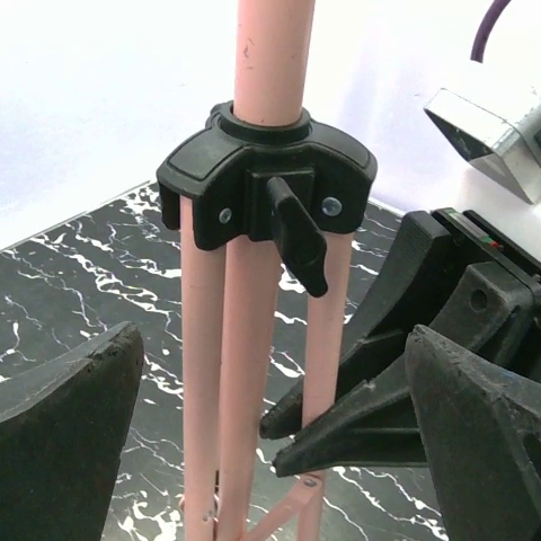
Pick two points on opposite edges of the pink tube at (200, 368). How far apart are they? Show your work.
True span ≈ 1.3 cm
Opposite edges: (183, 369), (220, 368)
Span in the image = sqrt((220 - 183)^2 + (369 - 368)^2) = 37 px
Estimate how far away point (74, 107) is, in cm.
60.5
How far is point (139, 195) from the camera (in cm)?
70.1
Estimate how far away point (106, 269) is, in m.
0.569
